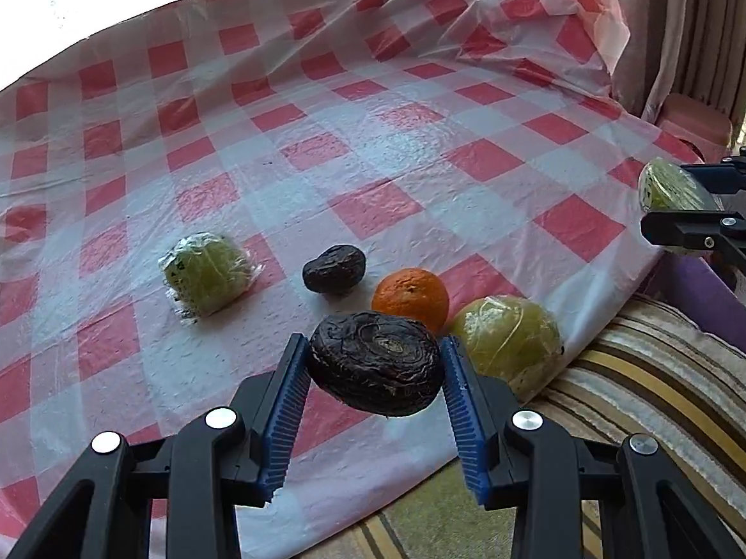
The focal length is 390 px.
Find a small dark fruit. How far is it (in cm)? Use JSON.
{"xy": [334, 269], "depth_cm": 22.2}
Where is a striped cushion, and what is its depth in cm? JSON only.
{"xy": [663, 400], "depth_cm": 14.9}
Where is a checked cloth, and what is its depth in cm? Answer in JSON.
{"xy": [312, 131], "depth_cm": 40.6}
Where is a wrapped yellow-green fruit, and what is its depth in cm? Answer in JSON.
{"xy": [507, 344], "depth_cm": 17.9}
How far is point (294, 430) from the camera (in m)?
0.09
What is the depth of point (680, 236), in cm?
14.5
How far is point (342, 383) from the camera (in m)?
0.10
